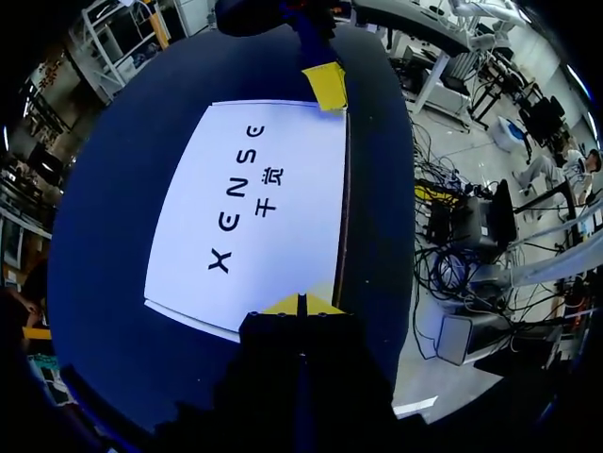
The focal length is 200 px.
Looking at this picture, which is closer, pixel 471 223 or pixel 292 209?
pixel 292 209

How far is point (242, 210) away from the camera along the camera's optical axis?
0.437 feet

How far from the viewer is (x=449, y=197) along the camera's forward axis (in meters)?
0.94

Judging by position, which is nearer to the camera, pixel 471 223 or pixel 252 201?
pixel 252 201

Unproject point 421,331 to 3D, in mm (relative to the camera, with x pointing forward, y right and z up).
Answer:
(701, 551, -512)

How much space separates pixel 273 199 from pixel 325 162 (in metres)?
0.05

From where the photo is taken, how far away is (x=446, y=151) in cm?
112.3

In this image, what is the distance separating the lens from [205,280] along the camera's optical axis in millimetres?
120

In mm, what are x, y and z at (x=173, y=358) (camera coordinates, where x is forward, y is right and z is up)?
(128, -125, -133)

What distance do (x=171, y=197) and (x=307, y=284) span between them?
0.416 feet

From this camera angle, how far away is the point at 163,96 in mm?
236

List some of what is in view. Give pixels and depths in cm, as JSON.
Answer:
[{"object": "box", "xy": [250, 209], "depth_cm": 13.3}]

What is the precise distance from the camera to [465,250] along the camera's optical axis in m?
0.75

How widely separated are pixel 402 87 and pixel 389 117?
1531mm

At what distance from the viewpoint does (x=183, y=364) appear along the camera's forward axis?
0.13 metres

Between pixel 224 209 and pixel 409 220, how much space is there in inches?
6.38

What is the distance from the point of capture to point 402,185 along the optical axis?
0.597 ft

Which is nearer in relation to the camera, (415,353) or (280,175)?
(280,175)
